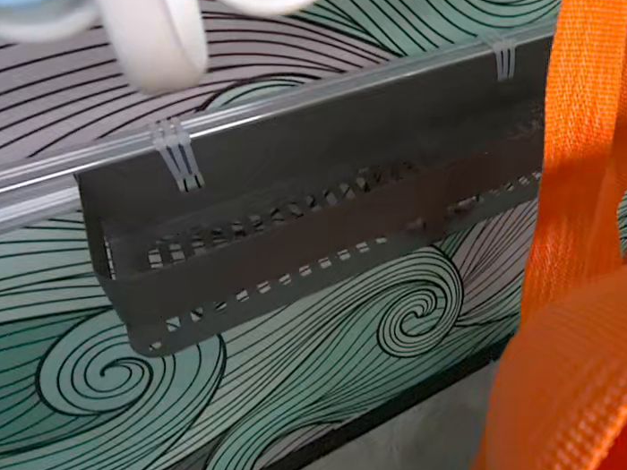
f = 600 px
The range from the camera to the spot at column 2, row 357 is 22.9 in.
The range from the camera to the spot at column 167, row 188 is 19.5 in.
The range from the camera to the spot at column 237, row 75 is 20.1 in.
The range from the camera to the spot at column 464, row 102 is 21.1 in.
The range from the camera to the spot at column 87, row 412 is 25.1 in.
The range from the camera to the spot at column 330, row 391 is 28.9 in.
